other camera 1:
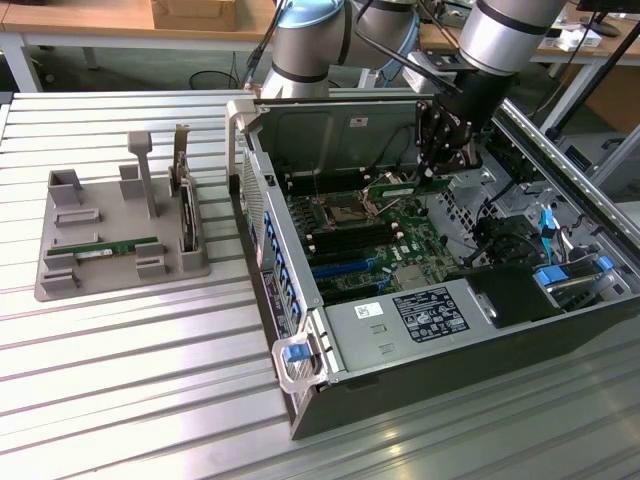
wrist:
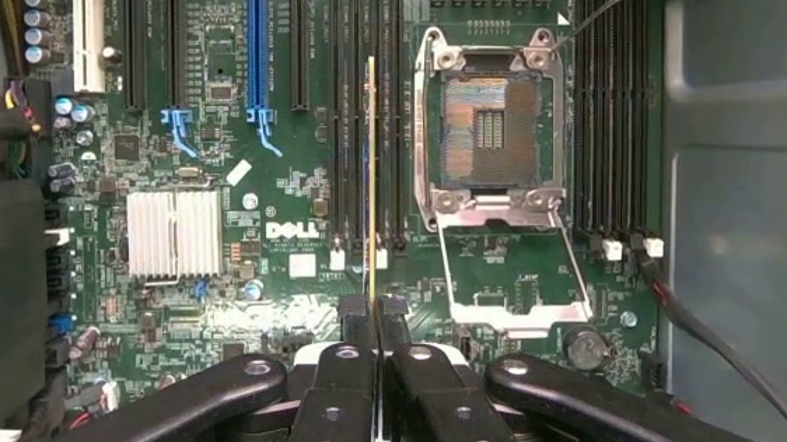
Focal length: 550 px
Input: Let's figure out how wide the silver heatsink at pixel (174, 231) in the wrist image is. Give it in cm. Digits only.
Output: 4.5
